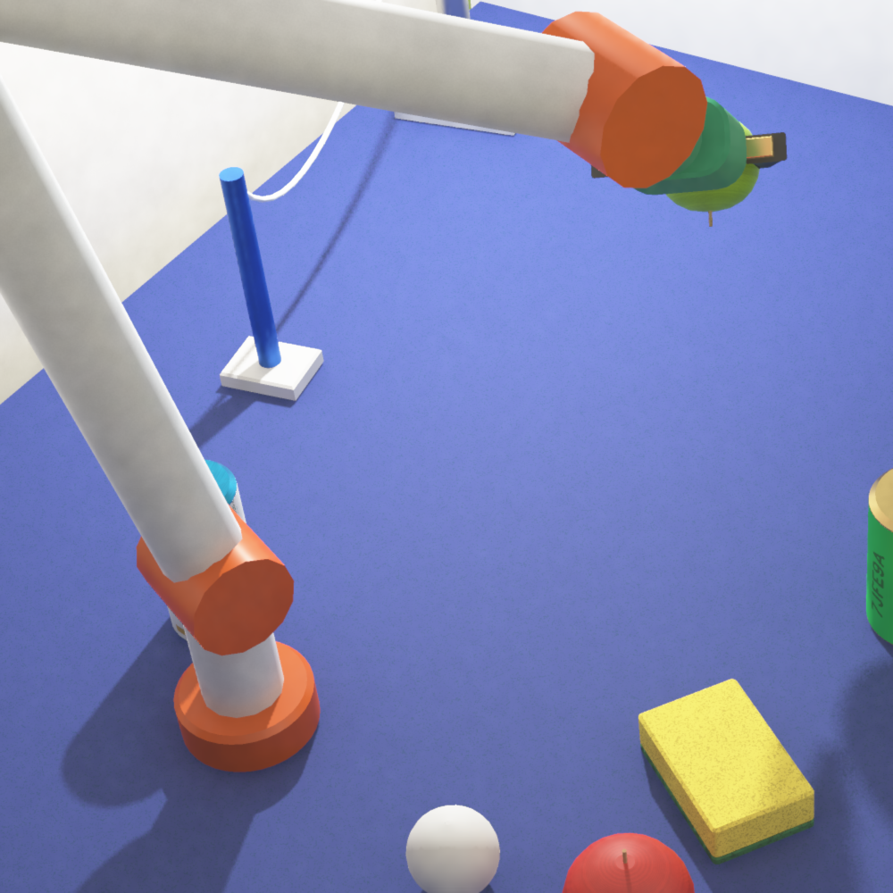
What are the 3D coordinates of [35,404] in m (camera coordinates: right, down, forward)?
(-0.327, -0.033, 1.748)

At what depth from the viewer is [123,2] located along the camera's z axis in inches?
41.69

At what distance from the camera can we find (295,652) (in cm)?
146.3

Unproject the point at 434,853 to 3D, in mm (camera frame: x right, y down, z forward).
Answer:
(-7, 241, 1304)

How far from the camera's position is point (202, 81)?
1.909 meters

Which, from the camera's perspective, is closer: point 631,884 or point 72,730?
point 631,884

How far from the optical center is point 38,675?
4.991 feet

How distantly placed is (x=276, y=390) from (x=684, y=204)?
1.365ft

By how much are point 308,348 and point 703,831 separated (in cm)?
57.5

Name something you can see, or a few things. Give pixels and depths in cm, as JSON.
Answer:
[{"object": "sponge", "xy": [726, 771], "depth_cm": 134.8}]

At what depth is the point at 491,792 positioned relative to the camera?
1.399m

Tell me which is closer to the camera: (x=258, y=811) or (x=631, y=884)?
(x=631, y=884)

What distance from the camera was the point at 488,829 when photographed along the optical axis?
1.320 m

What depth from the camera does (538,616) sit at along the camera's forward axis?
59.48 inches

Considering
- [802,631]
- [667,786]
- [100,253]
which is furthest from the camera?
[100,253]

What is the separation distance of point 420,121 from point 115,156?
0.298 metres

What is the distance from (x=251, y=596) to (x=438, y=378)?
16.24 inches

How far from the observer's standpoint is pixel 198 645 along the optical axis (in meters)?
1.386
